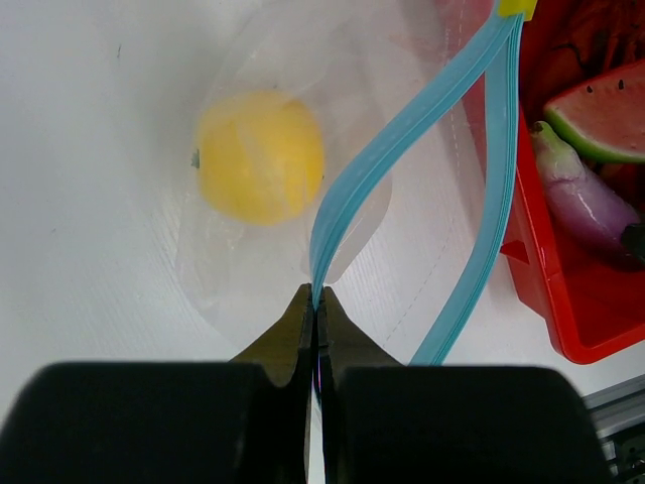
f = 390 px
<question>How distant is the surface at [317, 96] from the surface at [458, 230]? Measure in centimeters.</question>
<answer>From the surface at [458, 230] to the surface at [317, 96] it is 15.0 centimeters.</answer>
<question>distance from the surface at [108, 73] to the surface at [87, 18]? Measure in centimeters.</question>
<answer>Going straight from the surface at [108, 73] to the surface at [87, 18] covers 3.4 centimeters.</answer>
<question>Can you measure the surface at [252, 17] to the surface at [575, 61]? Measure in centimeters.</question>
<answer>The Euclidean distance from the surface at [252, 17] to the surface at [575, 61] measures 21.8 centimeters.</answer>
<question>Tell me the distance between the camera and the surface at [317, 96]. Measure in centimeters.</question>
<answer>The distance between the lens and the surface at [317, 96] is 27.8 centimeters.</answer>
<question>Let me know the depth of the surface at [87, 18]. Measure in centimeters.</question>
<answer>In camera coordinates, the surface at [87, 18] has a depth of 24.9 centimeters.</answer>
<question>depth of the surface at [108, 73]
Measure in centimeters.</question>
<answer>The surface at [108, 73] has a depth from the camera of 25.8 centimeters.</answer>
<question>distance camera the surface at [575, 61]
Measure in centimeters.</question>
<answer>The picture puts the surface at [575, 61] at a depth of 25.9 centimeters.</answer>
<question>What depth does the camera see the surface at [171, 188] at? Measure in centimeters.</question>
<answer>From where the picture was taken, the surface at [171, 188] is about 27.9 centimeters away.</answer>
